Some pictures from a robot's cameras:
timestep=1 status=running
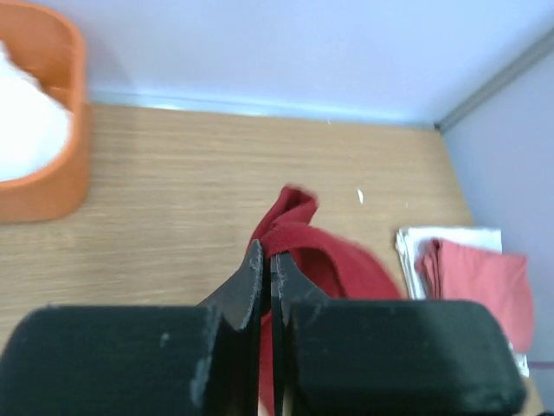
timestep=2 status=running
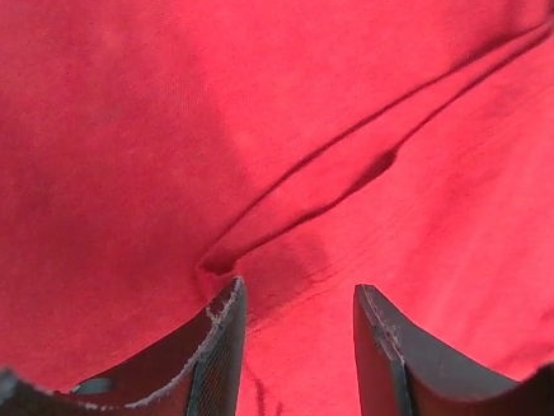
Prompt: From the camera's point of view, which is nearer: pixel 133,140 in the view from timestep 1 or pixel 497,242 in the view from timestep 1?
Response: The nearer one is pixel 133,140 in the view from timestep 1.

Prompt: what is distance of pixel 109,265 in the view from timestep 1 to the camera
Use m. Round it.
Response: About 0.51 metres.

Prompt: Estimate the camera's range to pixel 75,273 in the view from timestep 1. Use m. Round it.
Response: Roughly 0.49 metres from the viewpoint.

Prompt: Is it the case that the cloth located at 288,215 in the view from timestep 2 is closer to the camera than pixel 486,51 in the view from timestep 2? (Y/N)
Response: Y

